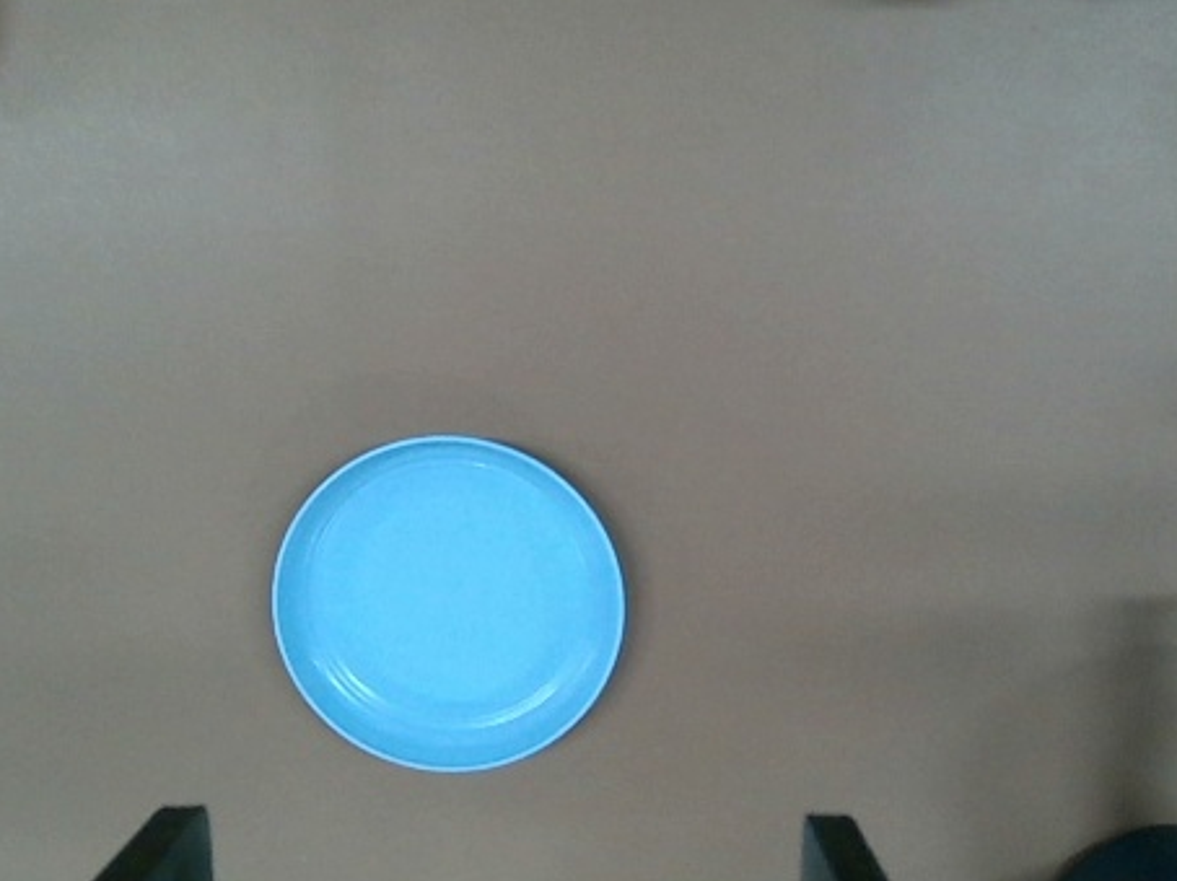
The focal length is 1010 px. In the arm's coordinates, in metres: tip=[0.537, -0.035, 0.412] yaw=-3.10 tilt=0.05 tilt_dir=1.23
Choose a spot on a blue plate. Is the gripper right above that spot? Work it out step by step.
Blue plate: pixel (447, 597)
Where the gripper would land: (569, 460)
Error right in the picture ~ -0.072 m
Error up in the picture ~ -0.078 m
Picture right, in the arm's axes = (cos(yaw), sin(yaw)) = (cos(-3.10), sin(-3.10)) = (-0.999, -0.042)
Picture up, in the arm's axes = (-sin(yaw), cos(yaw)) = (0.042, -0.999)
Move = error right * picture right + error up * picture up = -0.072 * (-0.999, -0.042) + (-0.078) * (0.042, -0.999) = (0.069, 0.081) m
Goal = tip + move = (0.537, -0.035) + (0.069, 0.081) = (0.606, 0.046) m
Distance to move = sqrt(0.069**2 + 0.081**2) = 0.106 m
Lined up (within 0.02 m)? 0.106 >= 0.02, so no
